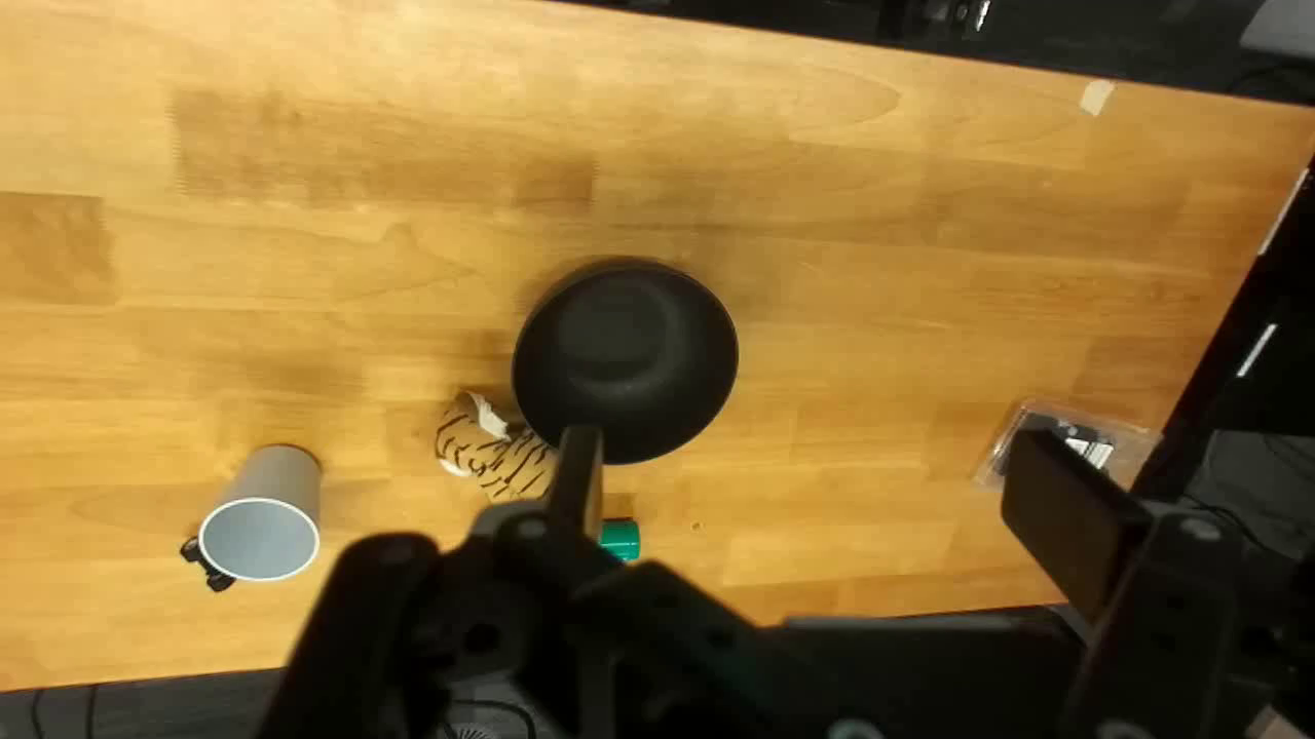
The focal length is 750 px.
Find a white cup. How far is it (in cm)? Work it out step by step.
Pixel: (266, 522)
Opposite edges: (255, 581), (259, 448)
Apparent span = √((259 - 255)² + (581 - 448)²) = 133 px
Real span ≈ 10.1 cm
Distance = focal length × real span / apparent span = 750 × 10.1 / 133 = 57.0 cm
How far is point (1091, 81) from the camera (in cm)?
60.1
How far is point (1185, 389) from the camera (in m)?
0.80
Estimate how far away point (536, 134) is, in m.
0.53
